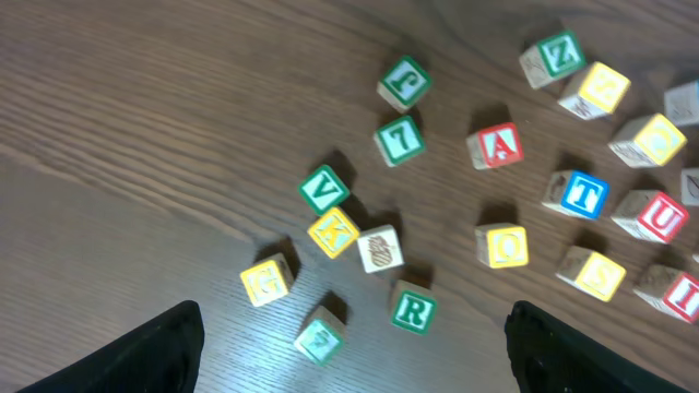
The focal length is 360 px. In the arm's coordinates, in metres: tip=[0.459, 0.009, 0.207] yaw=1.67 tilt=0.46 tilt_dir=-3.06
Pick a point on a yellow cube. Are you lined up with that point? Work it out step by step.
Yellow cube: pixel (333, 233)
Spot straight below the gripper: (348, 241)
Gap right in the image ~ -0.011 m
Gap up in the image ~ 0.006 m
Image right, in the arm's axes = (cos(yaw), sin(yaw)) = (cos(1.67), sin(1.67)) = (-0.099, 0.995)
Image up, in the arm's axes = (-sin(yaw), cos(yaw)) = (-0.995, -0.099)
Move = gap right * image right + gap up * image up = -0.011 * (-0.099, 0.995) + 0.006 * (-0.995, -0.099) = (-0.005, -0.012) m
Goal = tip + move = (0.459, 0.009) + (-0.005, -0.012) = (0.454, -0.003) m
Distance to move = sqrt((-0.005)**2 + (-0.012)**2) = 0.013 m
Lined up (within 0.02 m)? 0.013 < 0.02, so yes
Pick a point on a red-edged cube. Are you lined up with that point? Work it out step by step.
Red-edged cube: pixel (494, 143)
Spot straight below the gripper: (348, 241)
Gap right in the image ~ 0.113 m
Gap up in the image ~ 0.077 m
Image right, in the arm's axes = (cos(yaw), sin(yaw)) = (cos(1.67), sin(1.67)) = (-0.099, 0.995)
Image up, in the arm's axes = (-sin(yaw), cos(yaw)) = (-0.995, -0.099)
Move = gap right * image right + gap up * image up = 0.113 * (-0.099, 0.995) + 0.077 * (-0.995, -0.099) = (-0.088, 0.105) m
Goal = tip + move = (0.459, 0.009) + (-0.088, 0.105) = (0.371, 0.114) m
Distance to move = sqrt((-0.088)**2 + 0.105**2) = 0.137 m
Lined up (within 0.02 m)? 0.137 >= 0.02, so no
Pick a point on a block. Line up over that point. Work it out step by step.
Block: pixel (595, 88)
Spot straight below the gripper: (348, 241)
Gap right in the image ~ 0.191 m
Gap up in the image ~ 0.120 m
Image right, in the arm's axes = (cos(yaw), sin(yaw)) = (cos(1.67), sin(1.67)) = (-0.099, 0.995)
Image up, in the arm's axes = (-sin(yaw), cos(yaw)) = (-0.995, -0.099)
Move = gap right * image right + gap up * image up = 0.191 * (-0.099, 0.995) + 0.120 * (-0.995, -0.099) = (-0.138, 0.178) m
Goal = tip + move = (0.459, 0.009) + (-0.138, 0.178) = (0.321, 0.187) m
Distance to move = sqrt((-0.138)**2 + 0.178**2) = 0.225 m
Lined up before the move (within 0.02 m)? 0.225 >= 0.02, so no
